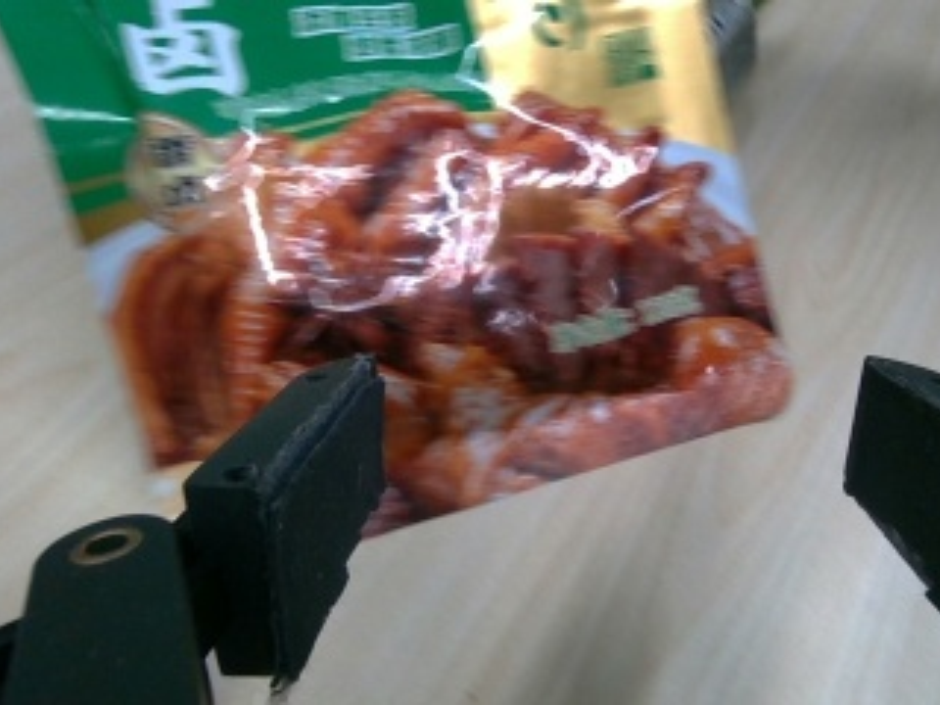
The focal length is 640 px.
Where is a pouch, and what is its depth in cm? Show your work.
Pixel: (453, 321)
Opposite edges: (96, 287), (729, 142)
Size in the image = √((729 - 96)² + (287 - 142)²) = 649 px
Physical size ≈ 15.8 cm
Distance = focal length × physical size / size in the image = 640 × 15.8 / 649 = 15.6 cm
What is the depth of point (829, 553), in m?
0.156
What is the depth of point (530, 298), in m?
0.160
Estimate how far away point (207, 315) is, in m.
0.144
